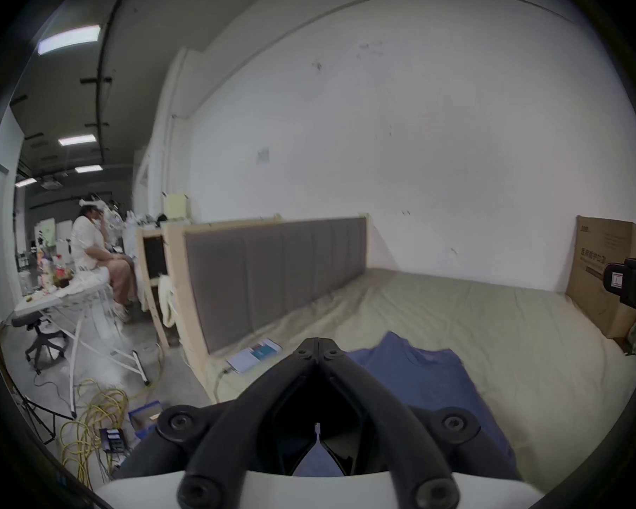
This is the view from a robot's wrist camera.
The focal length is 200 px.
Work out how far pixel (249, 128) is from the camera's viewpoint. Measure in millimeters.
Roughly 1940 millimeters from the viewpoint.
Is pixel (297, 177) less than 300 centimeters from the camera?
Yes.
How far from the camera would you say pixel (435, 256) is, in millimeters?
I'd estimate 1132 millimeters.
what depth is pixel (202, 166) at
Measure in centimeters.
Close to 276.7 centimeters.
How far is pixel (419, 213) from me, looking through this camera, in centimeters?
Roughly 114.6 centimeters.
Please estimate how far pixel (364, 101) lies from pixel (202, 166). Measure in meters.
roughly 2.811 meters
